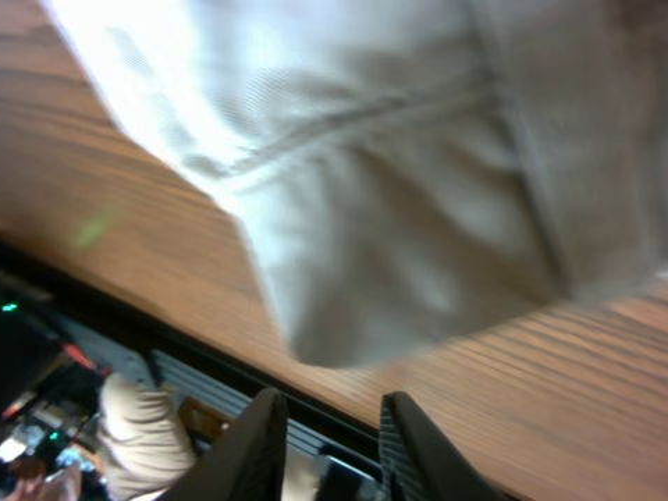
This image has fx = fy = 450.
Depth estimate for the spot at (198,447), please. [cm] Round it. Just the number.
113
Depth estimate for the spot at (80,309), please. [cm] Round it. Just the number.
31
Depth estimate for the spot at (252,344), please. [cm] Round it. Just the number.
28
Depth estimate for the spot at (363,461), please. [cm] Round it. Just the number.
29
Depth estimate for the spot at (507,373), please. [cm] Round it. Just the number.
19
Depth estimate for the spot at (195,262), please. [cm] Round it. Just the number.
23
